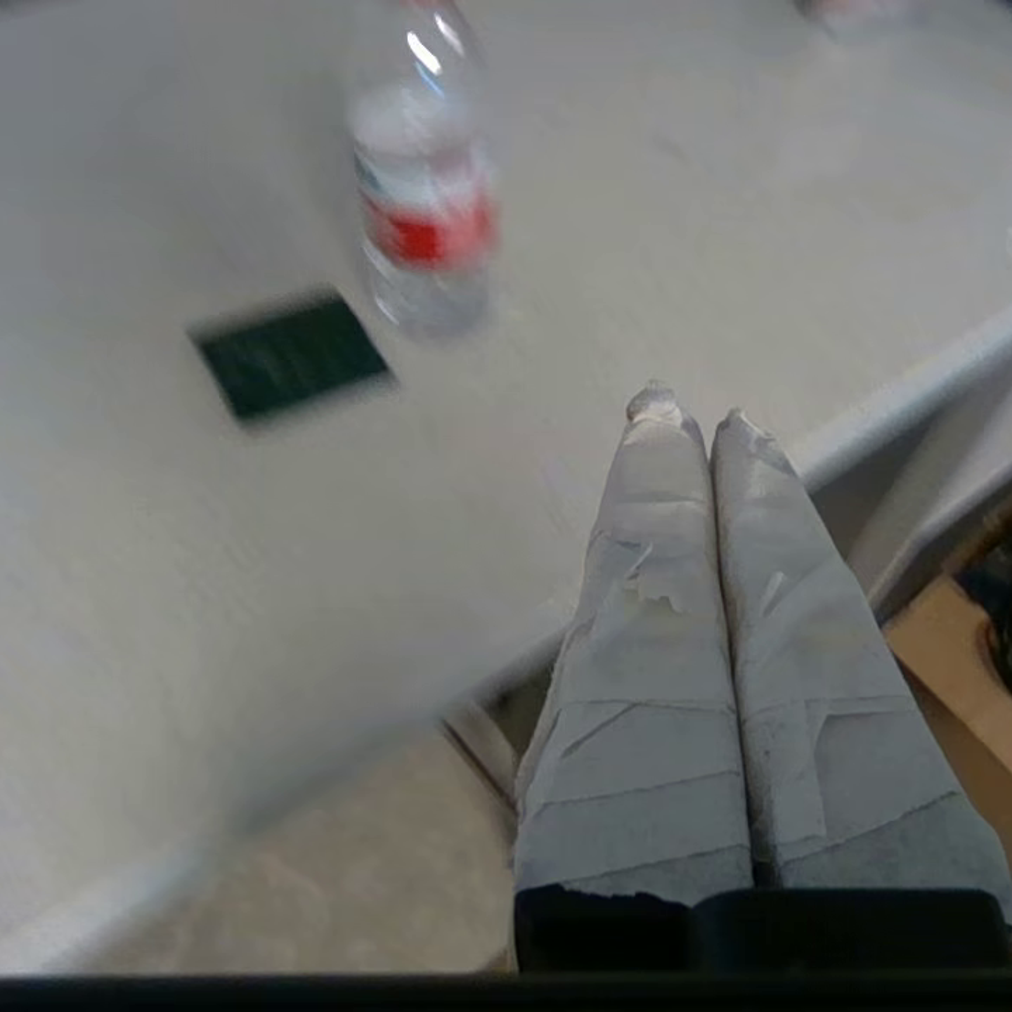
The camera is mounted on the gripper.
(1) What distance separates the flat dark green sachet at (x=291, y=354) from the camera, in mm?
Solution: The camera is 495 mm from the flat dark green sachet at (x=291, y=354).
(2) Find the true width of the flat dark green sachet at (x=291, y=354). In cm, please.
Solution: Best guess: 8.4 cm.
